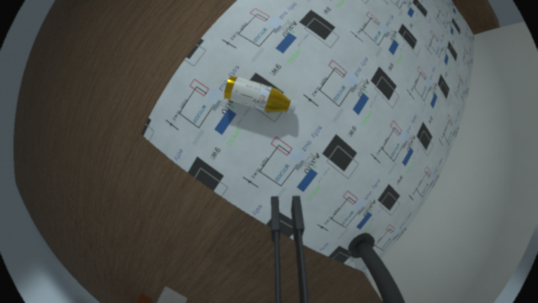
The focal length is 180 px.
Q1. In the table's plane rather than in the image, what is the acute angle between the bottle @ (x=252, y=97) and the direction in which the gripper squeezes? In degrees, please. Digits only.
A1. 19

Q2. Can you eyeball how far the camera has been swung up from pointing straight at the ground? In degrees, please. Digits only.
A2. 9

